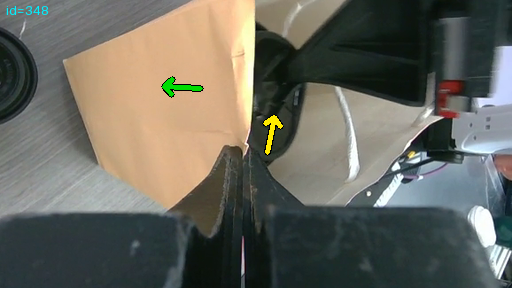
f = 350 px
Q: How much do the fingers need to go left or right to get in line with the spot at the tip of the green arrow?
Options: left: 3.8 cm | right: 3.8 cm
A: left: 3.8 cm
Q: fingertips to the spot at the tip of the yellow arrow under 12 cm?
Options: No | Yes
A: Yes
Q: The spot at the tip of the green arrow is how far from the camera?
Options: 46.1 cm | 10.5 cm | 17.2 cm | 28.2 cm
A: 17.2 cm
